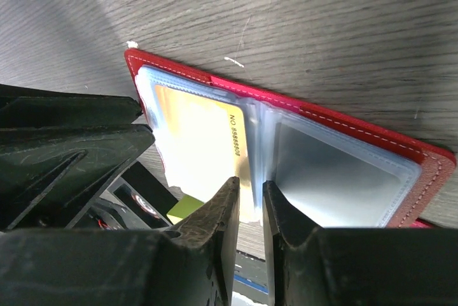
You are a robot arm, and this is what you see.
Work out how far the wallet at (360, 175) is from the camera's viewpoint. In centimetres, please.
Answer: Approximately 11.3 centimetres
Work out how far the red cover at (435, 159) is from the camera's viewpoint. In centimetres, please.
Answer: Approximately 9.5 centimetres
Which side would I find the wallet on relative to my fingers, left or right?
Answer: Right
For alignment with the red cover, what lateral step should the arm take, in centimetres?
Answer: 6.6 centimetres to the right
